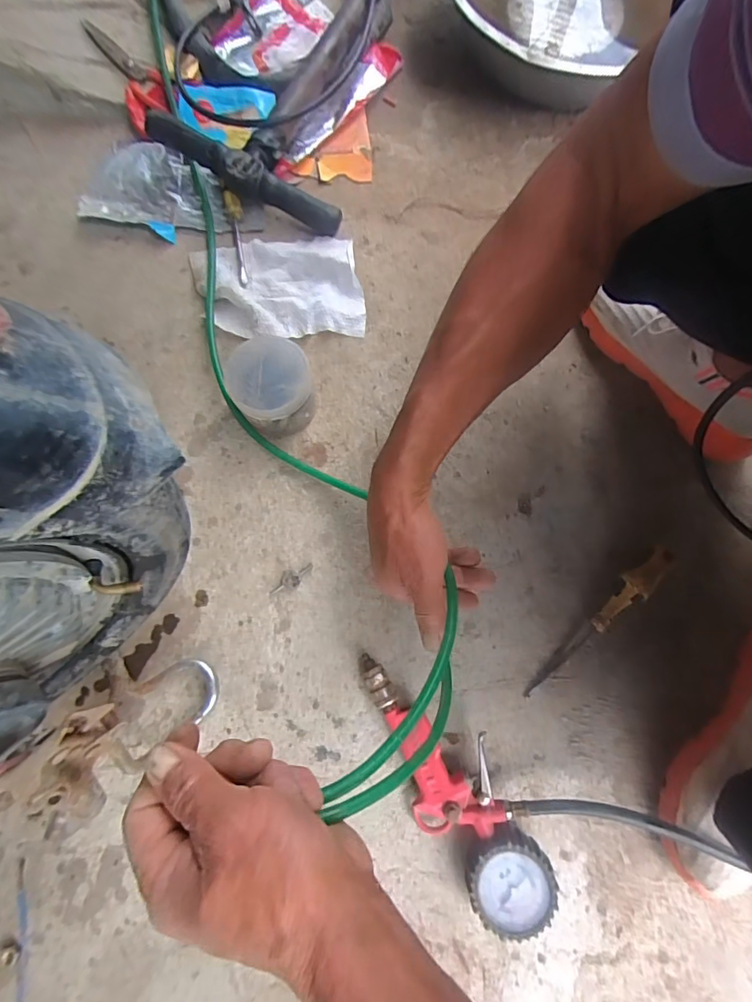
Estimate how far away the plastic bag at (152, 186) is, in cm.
57.7
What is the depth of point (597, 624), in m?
0.457
